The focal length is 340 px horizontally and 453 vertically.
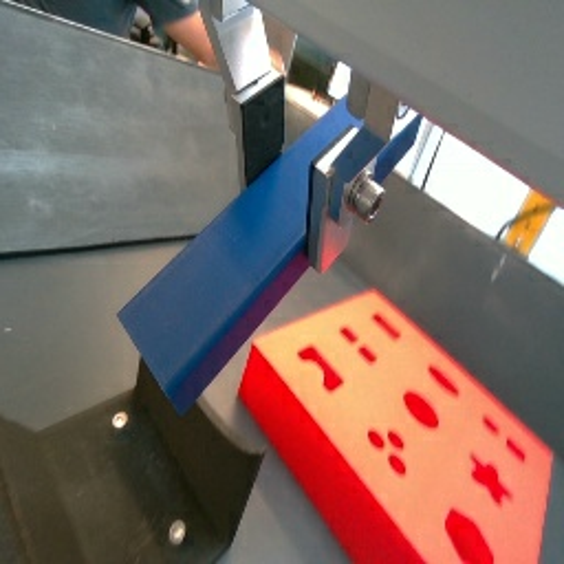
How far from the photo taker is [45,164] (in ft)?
1.187

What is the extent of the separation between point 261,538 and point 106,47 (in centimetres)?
46.0

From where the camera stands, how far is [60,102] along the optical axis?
383 mm

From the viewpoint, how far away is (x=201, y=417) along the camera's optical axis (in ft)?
0.728

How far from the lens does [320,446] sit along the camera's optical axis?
0.856ft

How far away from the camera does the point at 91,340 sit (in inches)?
11.92

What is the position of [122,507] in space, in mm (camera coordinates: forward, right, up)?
(213, -96, -106)

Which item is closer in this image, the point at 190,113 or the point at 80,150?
the point at 80,150

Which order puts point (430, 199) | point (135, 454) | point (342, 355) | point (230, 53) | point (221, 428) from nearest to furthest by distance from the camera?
1. point (230, 53)
2. point (221, 428)
3. point (135, 454)
4. point (342, 355)
5. point (430, 199)

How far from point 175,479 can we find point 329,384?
0.474 ft

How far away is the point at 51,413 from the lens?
9.65 inches

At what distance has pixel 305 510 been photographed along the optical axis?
26.7cm

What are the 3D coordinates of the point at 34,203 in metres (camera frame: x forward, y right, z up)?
(0.348, -0.247, 0.060)

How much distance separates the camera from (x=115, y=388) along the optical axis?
0.915ft

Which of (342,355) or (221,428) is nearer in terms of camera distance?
(221,428)

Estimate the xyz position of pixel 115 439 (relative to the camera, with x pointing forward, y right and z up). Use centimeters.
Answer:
(24.1, -11.3, -8.4)

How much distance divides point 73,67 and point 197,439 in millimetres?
370

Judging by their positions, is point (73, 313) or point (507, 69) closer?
point (507, 69)

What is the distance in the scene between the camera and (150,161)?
0.455m

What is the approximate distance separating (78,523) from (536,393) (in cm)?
53.3

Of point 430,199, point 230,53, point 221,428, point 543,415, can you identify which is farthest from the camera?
point 430,199

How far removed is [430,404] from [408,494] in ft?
0.347

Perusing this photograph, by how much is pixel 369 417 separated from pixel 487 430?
14.4 cm
